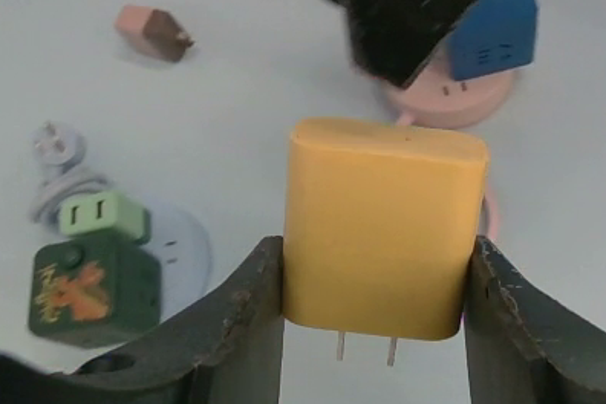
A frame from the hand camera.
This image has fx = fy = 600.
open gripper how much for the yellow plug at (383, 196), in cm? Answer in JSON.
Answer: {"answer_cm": 3.9}
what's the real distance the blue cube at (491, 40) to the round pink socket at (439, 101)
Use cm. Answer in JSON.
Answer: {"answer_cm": 6.0}
